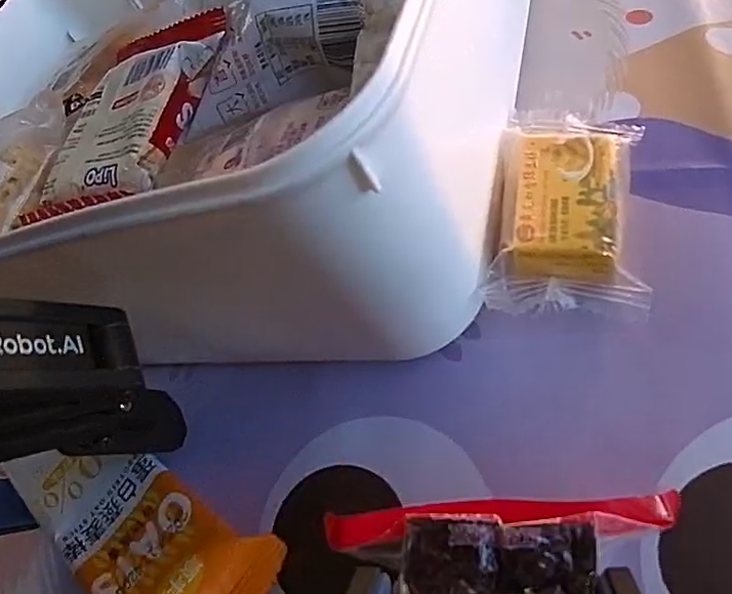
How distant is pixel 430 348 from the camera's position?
0.160 meters

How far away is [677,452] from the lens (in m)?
0.129

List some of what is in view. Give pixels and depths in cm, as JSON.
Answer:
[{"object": "bin", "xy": [283, 269], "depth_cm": 12.2}, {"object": "yellow packet", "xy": [566, 203], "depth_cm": 15.2}]

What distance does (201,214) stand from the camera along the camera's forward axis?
0.104 metres

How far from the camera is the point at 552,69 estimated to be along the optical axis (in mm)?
208

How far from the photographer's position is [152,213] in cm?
10.7

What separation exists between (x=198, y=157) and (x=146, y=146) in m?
0.020

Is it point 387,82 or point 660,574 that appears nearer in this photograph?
point 387,82

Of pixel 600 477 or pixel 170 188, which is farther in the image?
pixel 600 477

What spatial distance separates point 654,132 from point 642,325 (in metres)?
0.069

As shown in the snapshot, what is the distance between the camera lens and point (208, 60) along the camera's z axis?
8.11 inches

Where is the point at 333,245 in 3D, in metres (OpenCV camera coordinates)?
(-0.006, -0.009, 0.113)

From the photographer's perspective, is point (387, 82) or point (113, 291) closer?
point (387, 82)

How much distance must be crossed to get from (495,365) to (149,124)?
133mm

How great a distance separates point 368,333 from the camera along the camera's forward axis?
15.0cm

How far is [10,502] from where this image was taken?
167 millimetres

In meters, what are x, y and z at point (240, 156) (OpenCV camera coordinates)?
(-0.038, -0.043, 0.183)

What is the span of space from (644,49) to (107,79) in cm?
19.8
